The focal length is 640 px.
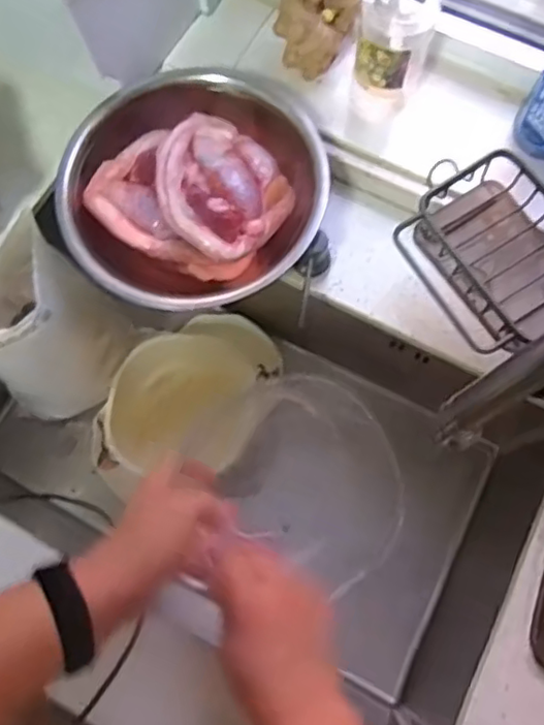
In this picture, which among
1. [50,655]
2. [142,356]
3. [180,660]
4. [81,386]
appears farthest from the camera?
[142,356]

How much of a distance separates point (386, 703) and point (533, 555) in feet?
0.911

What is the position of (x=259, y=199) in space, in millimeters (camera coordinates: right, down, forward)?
(-12, -163, 620)

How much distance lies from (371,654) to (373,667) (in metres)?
0.014

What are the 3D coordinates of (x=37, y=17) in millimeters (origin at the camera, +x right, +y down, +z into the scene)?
(-320, -472, 832)

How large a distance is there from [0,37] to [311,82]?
0.428 m

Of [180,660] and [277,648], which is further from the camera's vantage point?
[180,660]

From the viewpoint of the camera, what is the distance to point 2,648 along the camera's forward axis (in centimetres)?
40.5

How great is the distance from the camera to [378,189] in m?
0.681

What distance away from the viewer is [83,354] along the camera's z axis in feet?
2.333

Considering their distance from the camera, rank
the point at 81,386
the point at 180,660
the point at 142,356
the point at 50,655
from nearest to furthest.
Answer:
the point at 50,655 → the point at 180,660 → the point at 81,386 → the point at 142,356

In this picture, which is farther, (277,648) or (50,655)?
(277,648)

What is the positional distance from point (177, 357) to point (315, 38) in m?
0.421

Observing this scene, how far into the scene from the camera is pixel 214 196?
60.8 centimetres

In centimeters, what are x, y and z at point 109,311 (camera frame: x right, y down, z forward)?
(-18.8, -6.2, 73.8)

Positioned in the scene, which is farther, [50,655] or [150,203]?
[150,203]

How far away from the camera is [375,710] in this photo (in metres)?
0.764

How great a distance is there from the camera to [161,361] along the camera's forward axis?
83.2 cm

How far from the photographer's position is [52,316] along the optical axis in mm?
615

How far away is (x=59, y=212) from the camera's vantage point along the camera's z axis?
62.9 cm

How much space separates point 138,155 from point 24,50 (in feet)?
1.150

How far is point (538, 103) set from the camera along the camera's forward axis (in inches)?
23.33

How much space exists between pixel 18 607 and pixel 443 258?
437 millimetres
